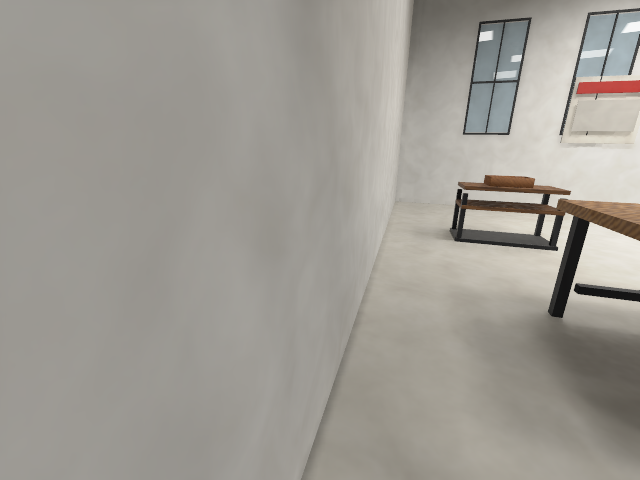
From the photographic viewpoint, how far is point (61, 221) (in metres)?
0.241

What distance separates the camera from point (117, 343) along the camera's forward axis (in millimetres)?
301

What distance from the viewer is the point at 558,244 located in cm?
403.5

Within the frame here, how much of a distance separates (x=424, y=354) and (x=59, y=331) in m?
1.837

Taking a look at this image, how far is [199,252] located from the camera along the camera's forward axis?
41.0 centimetres

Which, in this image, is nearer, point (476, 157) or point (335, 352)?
point (335, 352)

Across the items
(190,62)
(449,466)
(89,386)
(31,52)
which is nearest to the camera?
(31,52)

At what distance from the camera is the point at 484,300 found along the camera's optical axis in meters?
2.441

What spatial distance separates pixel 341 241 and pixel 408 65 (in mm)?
6610

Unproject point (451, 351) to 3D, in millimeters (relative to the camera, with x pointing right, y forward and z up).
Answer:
(793, 1802, -672)

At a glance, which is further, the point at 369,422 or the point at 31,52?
the point at 369,422

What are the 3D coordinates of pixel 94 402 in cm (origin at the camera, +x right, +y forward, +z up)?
(-21.4, 28.4, -15.4)

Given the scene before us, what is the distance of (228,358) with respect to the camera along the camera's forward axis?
51.2 centimetres

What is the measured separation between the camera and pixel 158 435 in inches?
14.56

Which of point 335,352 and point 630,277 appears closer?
point 335,352

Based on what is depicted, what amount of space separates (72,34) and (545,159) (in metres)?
7.884

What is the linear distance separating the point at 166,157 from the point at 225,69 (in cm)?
17.7

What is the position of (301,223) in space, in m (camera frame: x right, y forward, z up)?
(-0.050, 0.806, 0.044)

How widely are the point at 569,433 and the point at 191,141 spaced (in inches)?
71.17

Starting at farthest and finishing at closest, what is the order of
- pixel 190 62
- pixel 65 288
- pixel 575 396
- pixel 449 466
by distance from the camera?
pixel 575 396 → pixel 449 466 → pixel 190 62 → pixel 65 288

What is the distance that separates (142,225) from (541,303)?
115.30 inches

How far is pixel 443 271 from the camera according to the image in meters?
3.023

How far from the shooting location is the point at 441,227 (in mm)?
4822
